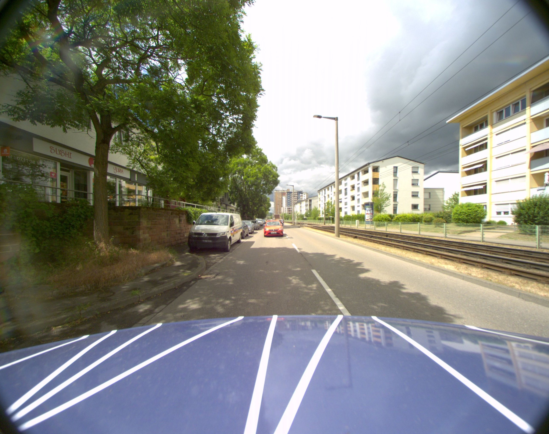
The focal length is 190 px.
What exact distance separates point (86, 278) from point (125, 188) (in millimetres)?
10554

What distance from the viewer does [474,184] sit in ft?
79.3

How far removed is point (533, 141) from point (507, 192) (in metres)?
5.01

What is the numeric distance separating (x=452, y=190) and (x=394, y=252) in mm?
46875

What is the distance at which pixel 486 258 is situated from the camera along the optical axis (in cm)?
840

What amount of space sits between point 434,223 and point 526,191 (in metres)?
8.06

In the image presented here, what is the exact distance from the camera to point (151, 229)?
7.72 metres

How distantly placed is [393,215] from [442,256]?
1154 inches

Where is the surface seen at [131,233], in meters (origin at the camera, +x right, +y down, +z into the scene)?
(-5.19, 0.50, 6.94)

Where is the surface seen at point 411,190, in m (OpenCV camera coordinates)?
(29.65, -6.28, 42.05)

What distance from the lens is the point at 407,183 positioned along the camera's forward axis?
138ft

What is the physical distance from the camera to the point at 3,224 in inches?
130

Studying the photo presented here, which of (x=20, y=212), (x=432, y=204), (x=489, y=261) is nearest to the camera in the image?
(x=20, y=212)

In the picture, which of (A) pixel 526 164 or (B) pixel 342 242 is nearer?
(B) pixel 342 242

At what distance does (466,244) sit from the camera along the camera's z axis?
12.2 metres

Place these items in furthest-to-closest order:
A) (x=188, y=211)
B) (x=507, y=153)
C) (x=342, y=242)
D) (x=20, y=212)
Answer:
1. (x=507, y=153)
2. (x=342, y=242)
3. (x=188, y=211)
4. (x=20, y=212)

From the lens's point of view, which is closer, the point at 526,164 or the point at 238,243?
the point at 238,243

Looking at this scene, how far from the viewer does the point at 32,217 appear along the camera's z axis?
367cm

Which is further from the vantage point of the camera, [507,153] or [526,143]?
[507,153]

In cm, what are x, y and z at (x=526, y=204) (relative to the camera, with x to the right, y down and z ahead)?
(1647, -95, 1263)

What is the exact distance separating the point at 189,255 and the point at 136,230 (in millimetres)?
2561

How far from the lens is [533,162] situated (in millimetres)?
18127

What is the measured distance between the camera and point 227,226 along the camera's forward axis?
9.61m
